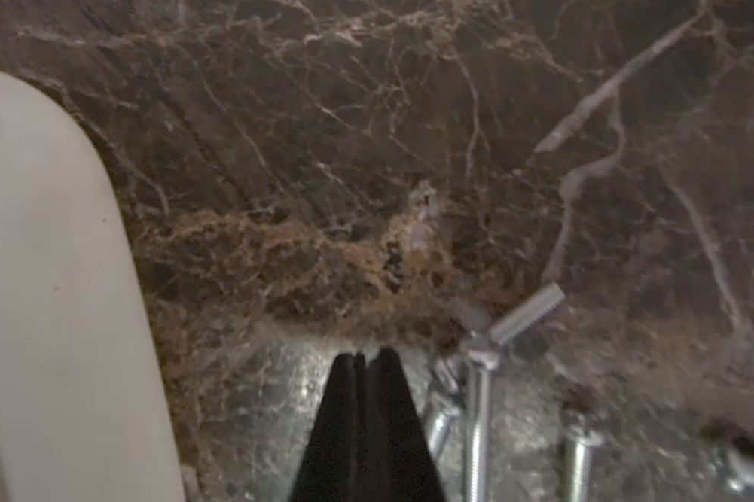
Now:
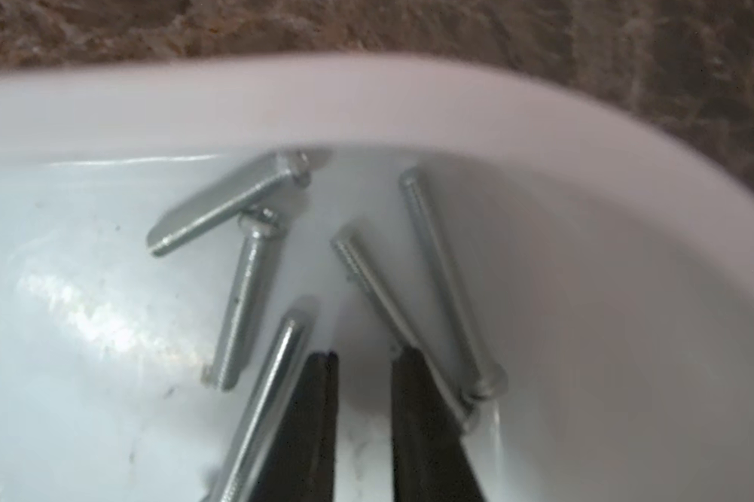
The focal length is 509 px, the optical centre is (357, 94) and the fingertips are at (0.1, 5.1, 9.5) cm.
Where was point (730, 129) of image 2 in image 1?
[263, 23]
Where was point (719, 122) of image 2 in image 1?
[253, 19]
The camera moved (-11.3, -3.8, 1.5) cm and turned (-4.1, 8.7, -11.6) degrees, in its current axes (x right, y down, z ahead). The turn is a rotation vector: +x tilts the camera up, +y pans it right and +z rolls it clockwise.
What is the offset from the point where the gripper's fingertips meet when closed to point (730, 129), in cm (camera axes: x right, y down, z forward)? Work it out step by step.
Match in image 1: (263, 23)
Lens distortion: small
Corrected for the turn = (263, 23) rotated by (4.1, -8.7, 11.6) degrees = (200, -44)
Parallax in x = 200 - 730 = -530 px
Pixels from centre = 200 - 357 = -157 px
Depth = (focal length × move right - pixels from centre × move ahead) / parallax = (509 × (-11.3) - (-157) × 1.5) / (-530) = (-5751.7 - (-235.5)) / (-530) = -5516.2 / (-530) = 10.4 cm
Right of the camera = (x - centre x) × depth / focal length = (730 - 357) × 10.4 / 509 = 7.6 cm
Down from the camera = (y - centre y) × depth / focal length = (129 - 94) × 10.4 / 509 = 0.7 cm
From the fingertips = (right, down, depth) - fingertips = (7.6, 0.7, 10.4) - (0.1, 5.1, 9.5) = (7.5, -4.4, 0.9) cm
Between the fingers? no
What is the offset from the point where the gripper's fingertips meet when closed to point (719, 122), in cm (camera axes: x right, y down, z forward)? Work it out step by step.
Match in image 1: (253, 19)
Lens distortion: small
Corrected for the turn = (253, 19) rotated by (4.1, -8.7, 11.6) degrees = (190, -51)
Parallax in x = 190 - 719 = -529 px
Pixels from centre = 190 - 357 = -167 px
Depth = (focal length × move right - pixels from centre × move ahead) / parallax = (509 × (-11.3) - (-167) × 1.5) / (-529) = (-5751.7 - (-250.5)) / (-529) = -5501.2 / (-529) = 10.4 cm
Right of the camera = (x - centre x) × depth / focal length = (719 - 357) × 10.4 / 509 = 7.4 cm
Down from the camera = (y - centre y) × depth / focal length = (122 - 94) × 10.4 / 509 = 0.6 cm
From the fingertips = (right, down, depth) - fingertips = (7.4, 0.6, 10.4) - (0.1, 5.1, 9.5) = (7.3, -4.5, 0.9) cm
Between the fingers? no
